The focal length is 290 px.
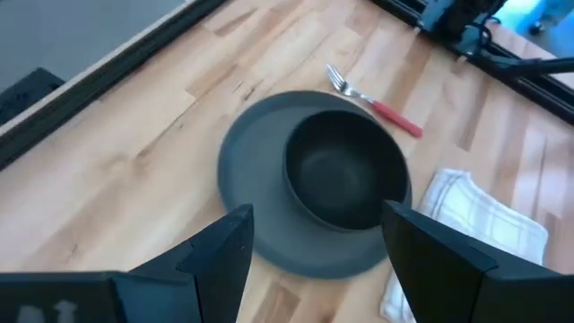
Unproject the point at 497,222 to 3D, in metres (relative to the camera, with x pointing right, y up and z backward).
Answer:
(0.295, -0.083, -0.409)

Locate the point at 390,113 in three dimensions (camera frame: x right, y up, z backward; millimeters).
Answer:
(165, 84, -475)

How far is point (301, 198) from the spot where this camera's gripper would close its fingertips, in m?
0.248

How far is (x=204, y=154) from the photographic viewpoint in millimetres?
381

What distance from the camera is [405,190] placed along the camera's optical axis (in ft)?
1.096

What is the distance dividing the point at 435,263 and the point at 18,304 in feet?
0.262

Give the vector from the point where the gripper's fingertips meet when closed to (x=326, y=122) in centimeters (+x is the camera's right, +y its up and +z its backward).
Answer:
(3.5, 7.1, -25.1)

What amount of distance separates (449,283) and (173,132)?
1.239 ft

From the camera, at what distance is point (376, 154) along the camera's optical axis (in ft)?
1.215

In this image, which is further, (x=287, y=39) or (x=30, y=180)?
(x=287, y=39)

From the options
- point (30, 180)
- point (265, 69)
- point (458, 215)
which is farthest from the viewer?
point (265, 69)

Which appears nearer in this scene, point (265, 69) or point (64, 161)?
point (64, 161)

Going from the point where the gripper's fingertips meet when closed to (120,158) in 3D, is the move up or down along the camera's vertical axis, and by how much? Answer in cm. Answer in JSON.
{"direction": "up", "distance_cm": 2.7}

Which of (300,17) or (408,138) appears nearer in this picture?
(408,138)

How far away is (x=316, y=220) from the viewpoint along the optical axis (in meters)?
0.299

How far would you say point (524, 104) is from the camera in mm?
569

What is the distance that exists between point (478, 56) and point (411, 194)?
36.7 centimetres

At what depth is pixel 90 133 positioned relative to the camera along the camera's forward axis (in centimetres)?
35.9

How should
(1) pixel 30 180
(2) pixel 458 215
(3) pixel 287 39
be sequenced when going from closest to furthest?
(1) pixel 30 180, (2) pixel 458 215, (3) pixel 287 39

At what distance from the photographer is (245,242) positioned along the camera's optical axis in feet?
0.299

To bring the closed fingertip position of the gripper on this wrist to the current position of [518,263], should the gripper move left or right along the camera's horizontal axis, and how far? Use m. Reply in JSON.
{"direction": "right", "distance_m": 0.038}

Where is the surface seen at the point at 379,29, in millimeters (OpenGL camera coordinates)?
(177, 266, -567)

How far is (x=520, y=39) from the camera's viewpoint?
646 mm

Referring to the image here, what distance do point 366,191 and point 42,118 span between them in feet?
1.328

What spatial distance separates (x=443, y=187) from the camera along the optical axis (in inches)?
16.25

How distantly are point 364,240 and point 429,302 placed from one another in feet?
1.003

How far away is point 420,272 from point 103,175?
0.368 metres
